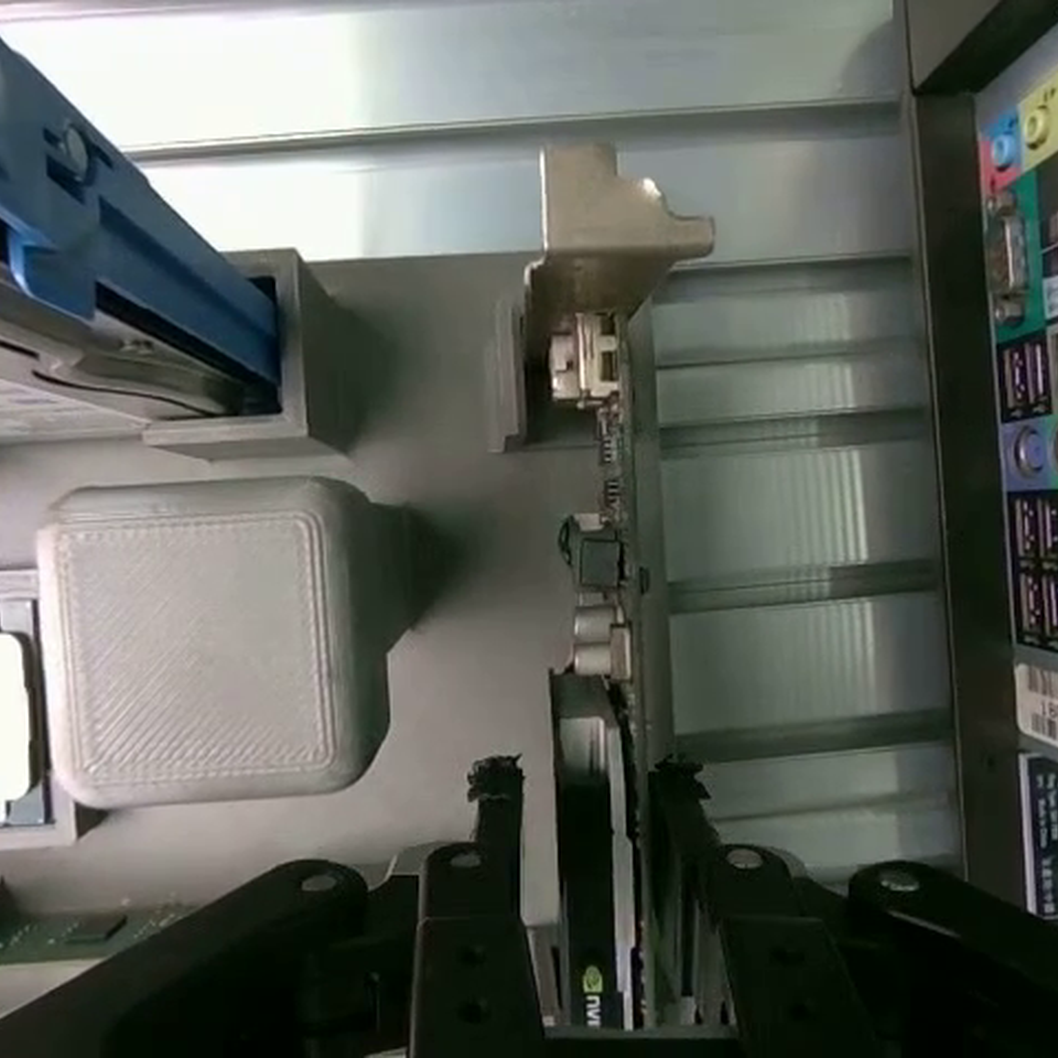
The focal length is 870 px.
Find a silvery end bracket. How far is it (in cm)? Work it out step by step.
Pixel: (600, 245)
Edge pixels: (544, 247), (703, 257)
Apparent size = sqrt((703 - 544)^2 + (257 - 247)^2) = 159 px
True size: about 1.9 cm
Depth = focal length * true size / apparent size = 870 * 1.9 / 159 = 10.4 cm
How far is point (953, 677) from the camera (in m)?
0.212
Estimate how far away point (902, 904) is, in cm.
9.5
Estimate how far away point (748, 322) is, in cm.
22.1
